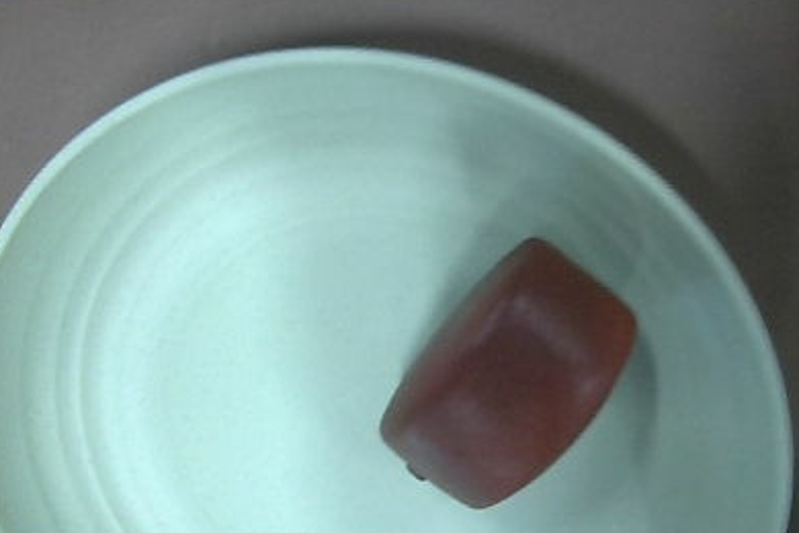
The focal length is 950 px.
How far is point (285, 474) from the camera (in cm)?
24.4
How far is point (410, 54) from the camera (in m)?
0.206
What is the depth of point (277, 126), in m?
0.206
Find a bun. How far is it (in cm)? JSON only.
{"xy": [511, 374], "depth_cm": 18.6}
